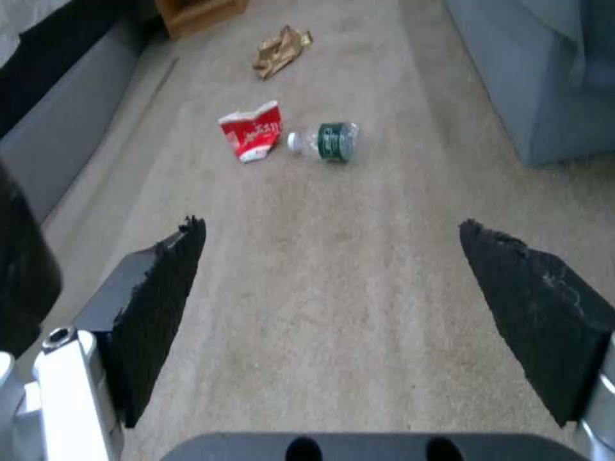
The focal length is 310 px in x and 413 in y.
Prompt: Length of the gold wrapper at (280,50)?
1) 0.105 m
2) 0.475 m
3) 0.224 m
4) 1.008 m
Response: 3

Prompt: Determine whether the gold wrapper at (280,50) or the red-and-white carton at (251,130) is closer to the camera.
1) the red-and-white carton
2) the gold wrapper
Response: 1

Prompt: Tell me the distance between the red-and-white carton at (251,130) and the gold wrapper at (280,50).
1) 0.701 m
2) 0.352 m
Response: 2

